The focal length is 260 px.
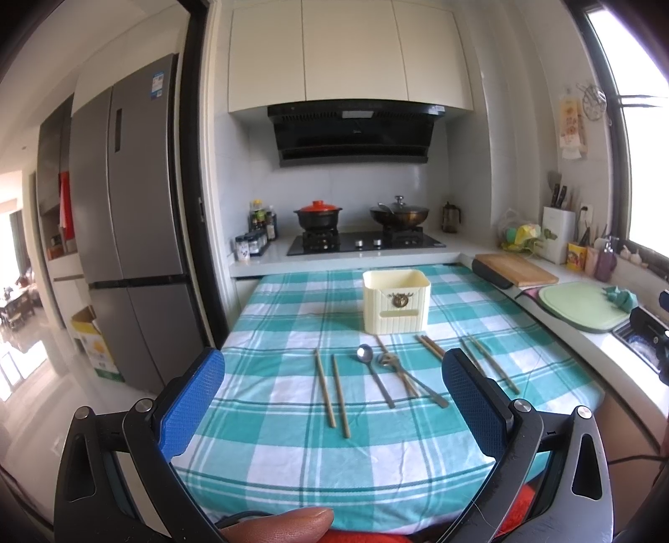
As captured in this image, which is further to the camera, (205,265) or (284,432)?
(205,265)

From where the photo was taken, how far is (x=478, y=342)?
541 mm

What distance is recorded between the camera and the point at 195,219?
906 millimetres

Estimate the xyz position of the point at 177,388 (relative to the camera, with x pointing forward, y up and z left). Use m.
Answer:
(0.078, -0.042, 0.059)

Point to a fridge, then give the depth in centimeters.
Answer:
[129,234], 92.1 centimeters

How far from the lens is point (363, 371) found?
50.3cm

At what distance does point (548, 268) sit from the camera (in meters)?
0.790

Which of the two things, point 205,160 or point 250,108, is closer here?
point 205,160

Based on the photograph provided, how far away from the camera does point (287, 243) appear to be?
138.2 cm

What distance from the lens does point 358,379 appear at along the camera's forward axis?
1.574 feet

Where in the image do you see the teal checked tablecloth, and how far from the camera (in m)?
(293, 468), 0.291 m

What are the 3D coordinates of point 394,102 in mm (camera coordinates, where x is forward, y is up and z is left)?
(1020, 844, -298)

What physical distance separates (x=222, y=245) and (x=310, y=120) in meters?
0.789

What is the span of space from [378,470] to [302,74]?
1416mm

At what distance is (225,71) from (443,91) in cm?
109.5

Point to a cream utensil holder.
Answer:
(395,306)

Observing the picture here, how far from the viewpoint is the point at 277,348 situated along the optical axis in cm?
59.5

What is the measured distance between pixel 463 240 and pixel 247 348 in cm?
120.0

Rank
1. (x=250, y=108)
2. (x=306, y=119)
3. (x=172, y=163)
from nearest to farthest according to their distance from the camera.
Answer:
(x=172, y=163) → (x=250, y=108) → (x=306, y=119)

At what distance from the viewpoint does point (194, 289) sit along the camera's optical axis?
1.019 metres
